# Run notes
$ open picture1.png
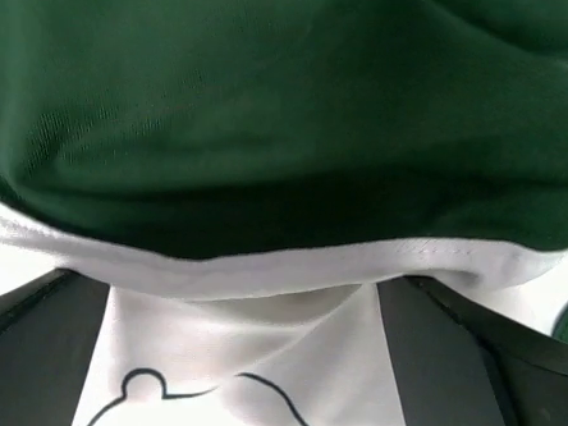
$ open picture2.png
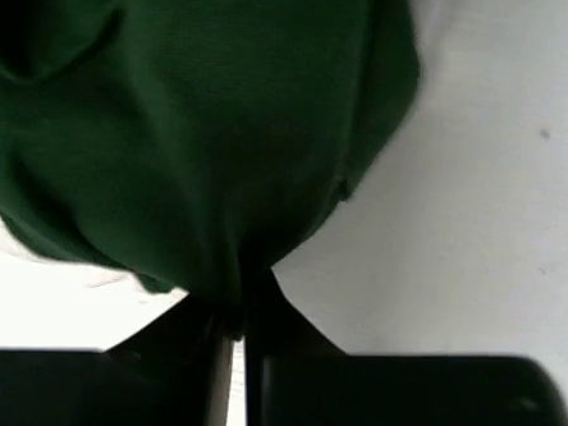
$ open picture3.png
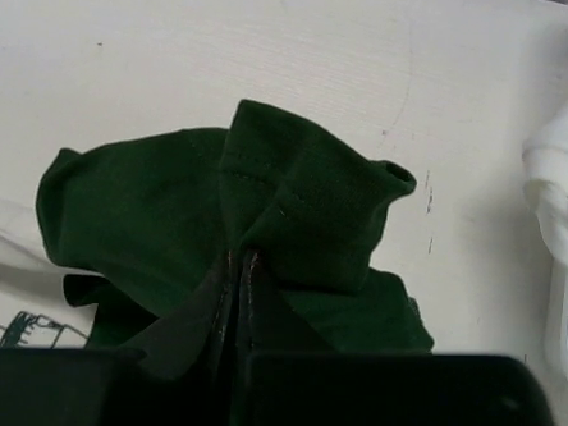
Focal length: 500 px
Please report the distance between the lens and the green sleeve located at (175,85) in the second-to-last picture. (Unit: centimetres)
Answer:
10.8
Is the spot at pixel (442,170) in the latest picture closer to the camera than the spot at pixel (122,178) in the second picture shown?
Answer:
no
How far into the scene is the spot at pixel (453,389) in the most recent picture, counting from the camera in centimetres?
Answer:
3.3
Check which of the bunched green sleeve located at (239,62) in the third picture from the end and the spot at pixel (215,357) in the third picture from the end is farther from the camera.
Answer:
spot at pixel (215,357) in the third picture from the end
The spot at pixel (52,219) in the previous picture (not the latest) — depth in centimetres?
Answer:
12.8
